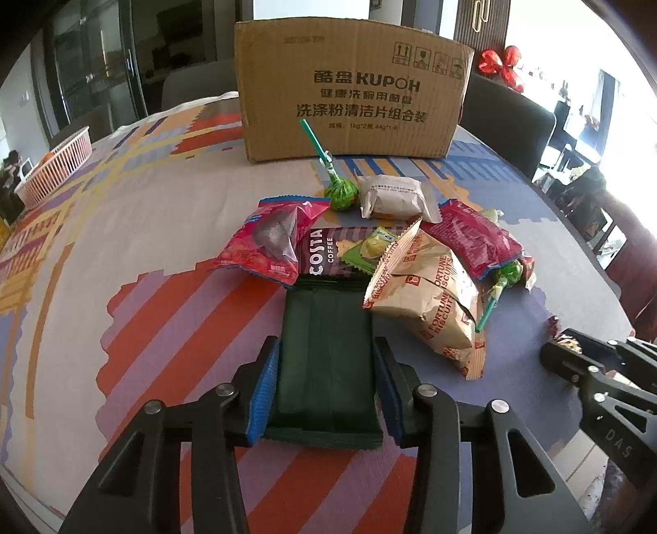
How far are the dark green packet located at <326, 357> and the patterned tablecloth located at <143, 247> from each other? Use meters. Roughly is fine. 0.17
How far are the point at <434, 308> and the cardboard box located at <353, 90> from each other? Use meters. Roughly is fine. 0.21
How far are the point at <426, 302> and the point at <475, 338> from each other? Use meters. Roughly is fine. 0.04
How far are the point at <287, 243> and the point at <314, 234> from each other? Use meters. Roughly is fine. 0.04
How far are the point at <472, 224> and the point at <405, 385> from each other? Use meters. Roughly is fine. 0.13
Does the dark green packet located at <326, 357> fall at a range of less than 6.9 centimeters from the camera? No
